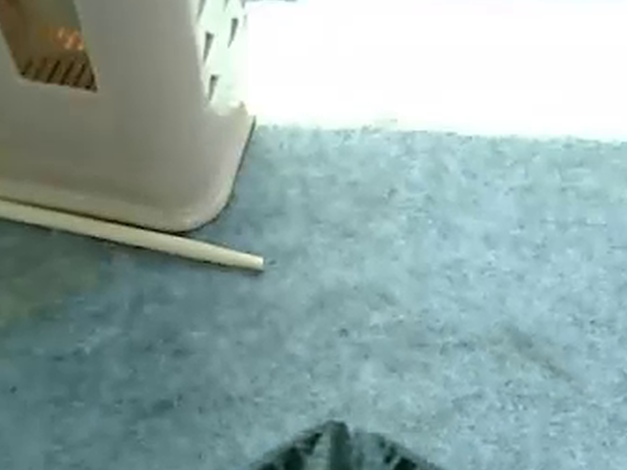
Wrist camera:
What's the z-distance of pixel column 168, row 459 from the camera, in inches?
9.3 in

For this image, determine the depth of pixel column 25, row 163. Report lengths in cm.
27.4 cm

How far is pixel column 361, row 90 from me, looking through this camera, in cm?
32.1 cm

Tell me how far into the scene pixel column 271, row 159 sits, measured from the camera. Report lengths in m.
0.300 m

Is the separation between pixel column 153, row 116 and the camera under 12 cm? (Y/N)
N

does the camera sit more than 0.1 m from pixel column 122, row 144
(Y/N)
Y

